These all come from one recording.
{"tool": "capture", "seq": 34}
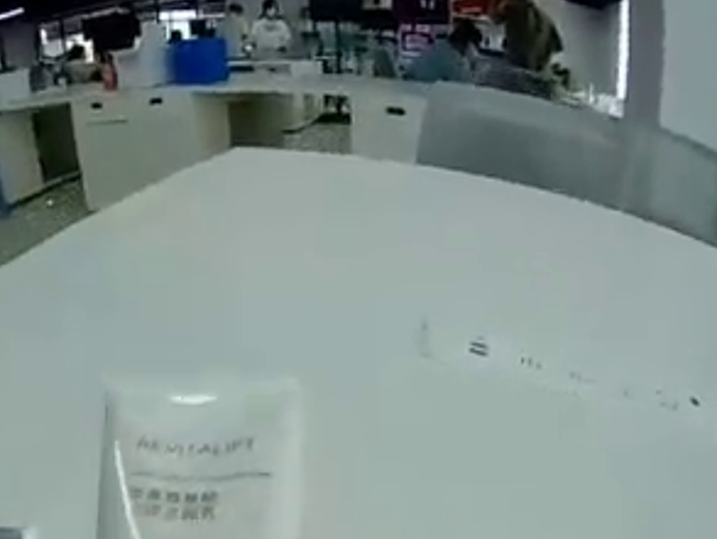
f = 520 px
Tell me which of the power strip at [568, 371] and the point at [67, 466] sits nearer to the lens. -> The point at [67, 466] is closer.
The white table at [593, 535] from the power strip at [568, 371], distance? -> Looks like 0.153 meters.
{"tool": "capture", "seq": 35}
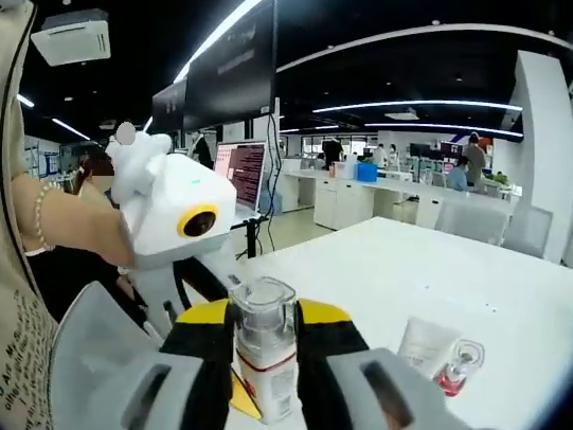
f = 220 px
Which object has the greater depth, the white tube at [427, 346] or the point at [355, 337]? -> The white tube at [427, 346] is the more distant one.
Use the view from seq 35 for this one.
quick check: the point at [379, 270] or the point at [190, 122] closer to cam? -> That would be the point at [379, 270].
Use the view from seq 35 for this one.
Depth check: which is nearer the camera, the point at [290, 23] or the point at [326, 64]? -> I'd say the point at [290, 23].
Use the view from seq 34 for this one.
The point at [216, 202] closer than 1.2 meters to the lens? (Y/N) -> Y
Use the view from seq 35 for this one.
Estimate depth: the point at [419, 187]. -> Maybe 2.589 meters.
